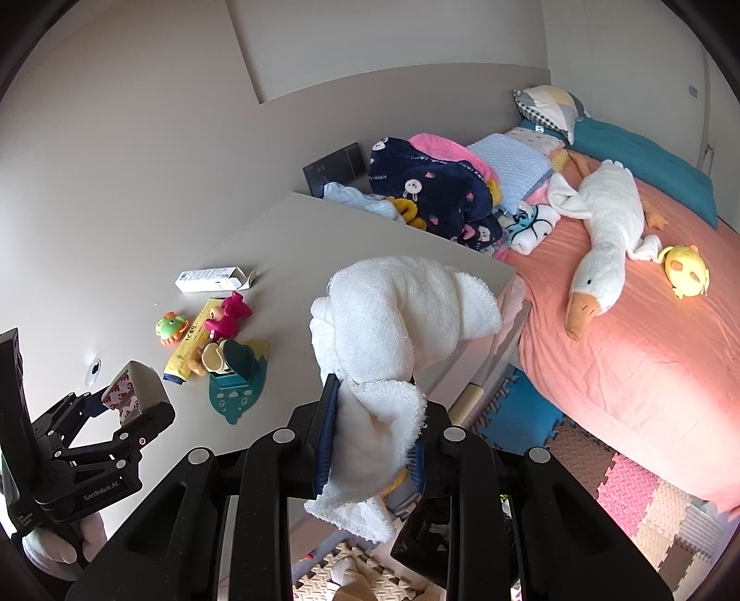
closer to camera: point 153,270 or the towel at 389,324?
The towel at 389,324
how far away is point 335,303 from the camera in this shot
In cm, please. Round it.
12 centimetres
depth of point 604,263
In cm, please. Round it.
50 centimetres
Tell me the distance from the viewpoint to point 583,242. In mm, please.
667 millimetres
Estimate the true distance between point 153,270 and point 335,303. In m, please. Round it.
0.51 metres
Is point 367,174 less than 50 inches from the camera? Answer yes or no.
Yes
